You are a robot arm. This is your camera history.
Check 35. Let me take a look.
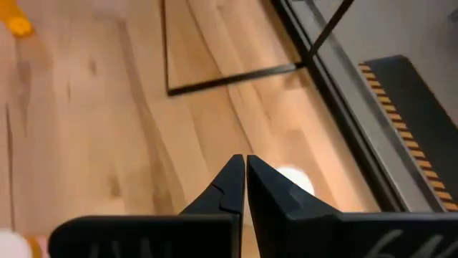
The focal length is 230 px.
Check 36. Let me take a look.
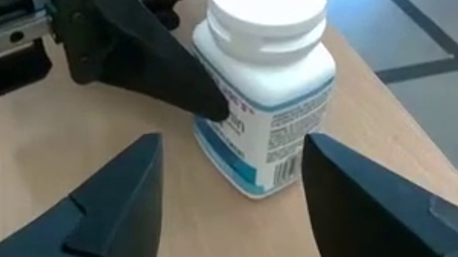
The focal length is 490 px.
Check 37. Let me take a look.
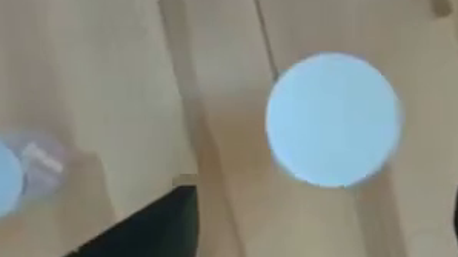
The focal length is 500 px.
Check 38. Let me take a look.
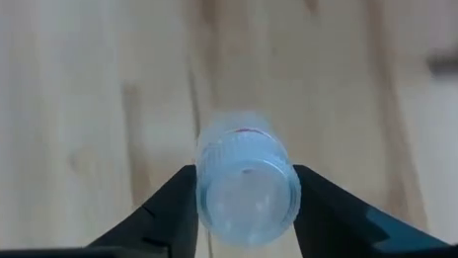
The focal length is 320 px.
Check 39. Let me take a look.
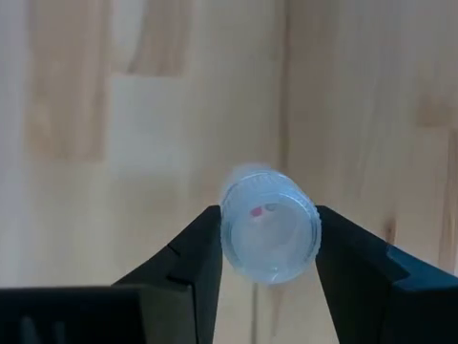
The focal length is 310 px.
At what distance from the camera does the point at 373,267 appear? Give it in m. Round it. 0.06 m.
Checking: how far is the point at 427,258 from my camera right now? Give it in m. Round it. 0.19 m.
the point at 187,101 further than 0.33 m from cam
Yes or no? No.
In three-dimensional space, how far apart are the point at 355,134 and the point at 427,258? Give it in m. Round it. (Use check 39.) 0.09 m.
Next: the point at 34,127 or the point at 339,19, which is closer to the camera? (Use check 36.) The point at 34,127.
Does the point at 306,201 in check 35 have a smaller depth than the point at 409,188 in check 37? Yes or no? Yes.
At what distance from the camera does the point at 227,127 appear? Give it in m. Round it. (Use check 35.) 0.28 m.
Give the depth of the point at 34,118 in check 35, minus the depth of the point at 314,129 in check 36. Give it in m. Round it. 0.03 m.
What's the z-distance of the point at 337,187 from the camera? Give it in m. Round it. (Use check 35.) 0.28 m.
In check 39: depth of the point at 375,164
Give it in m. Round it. 0.18 m.
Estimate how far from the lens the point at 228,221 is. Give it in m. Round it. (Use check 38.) 0.10 m.
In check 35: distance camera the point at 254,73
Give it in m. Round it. 0.31 m.
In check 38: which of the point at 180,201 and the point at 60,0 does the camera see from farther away The point at 60,0.
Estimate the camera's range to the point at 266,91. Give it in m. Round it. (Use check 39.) 0.18 m.
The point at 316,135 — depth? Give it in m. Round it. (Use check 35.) 0.30 m.
